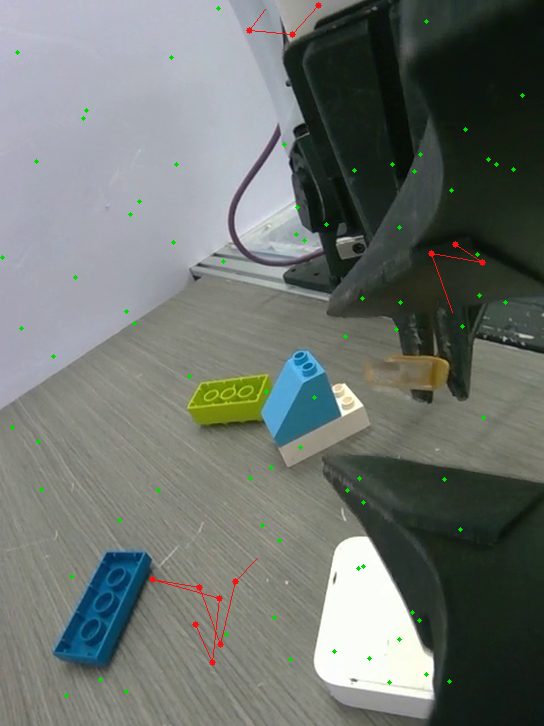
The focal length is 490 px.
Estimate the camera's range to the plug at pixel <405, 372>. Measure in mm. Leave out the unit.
150
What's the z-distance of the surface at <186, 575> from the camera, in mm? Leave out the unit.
288
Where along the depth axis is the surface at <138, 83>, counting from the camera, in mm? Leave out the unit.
622
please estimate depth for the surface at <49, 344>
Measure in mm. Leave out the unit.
623
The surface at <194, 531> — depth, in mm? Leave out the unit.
314
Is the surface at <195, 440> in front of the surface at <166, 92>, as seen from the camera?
yes
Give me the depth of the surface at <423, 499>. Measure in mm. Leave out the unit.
89
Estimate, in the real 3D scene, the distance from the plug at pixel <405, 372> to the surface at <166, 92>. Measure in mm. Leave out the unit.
634
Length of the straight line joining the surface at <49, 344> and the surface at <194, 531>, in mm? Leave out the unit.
409
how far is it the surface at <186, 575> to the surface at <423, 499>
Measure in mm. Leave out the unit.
238
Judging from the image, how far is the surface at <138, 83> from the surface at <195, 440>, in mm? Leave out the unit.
484
